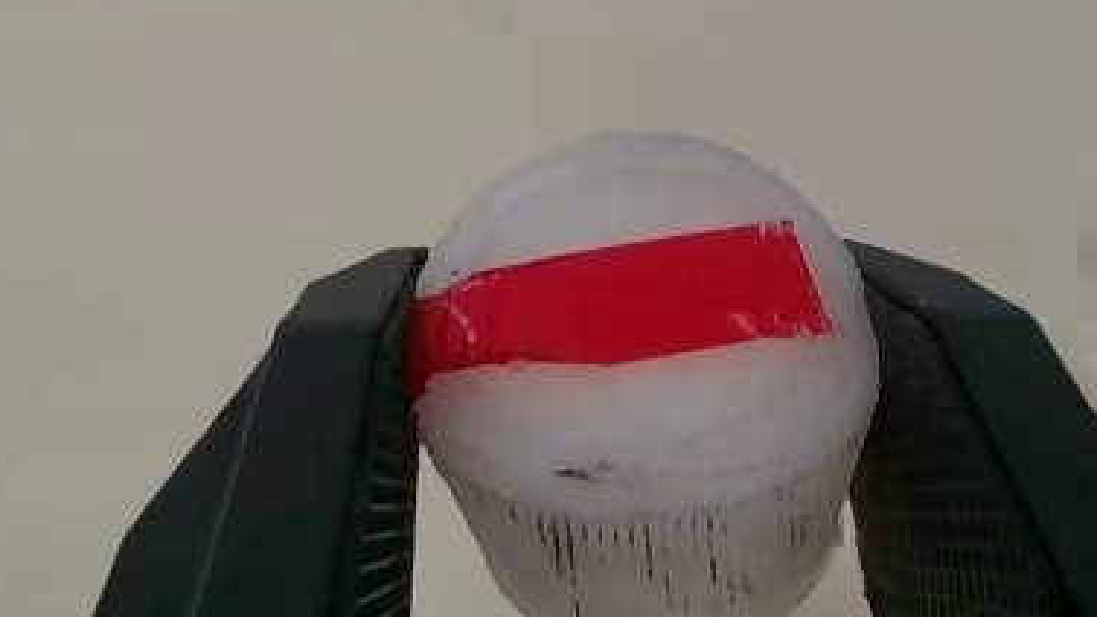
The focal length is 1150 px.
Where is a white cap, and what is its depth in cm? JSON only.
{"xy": [641, 382], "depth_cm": 7.6}
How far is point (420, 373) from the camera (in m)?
0.082
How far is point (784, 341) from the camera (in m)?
0.076
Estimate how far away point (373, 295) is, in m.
0.084
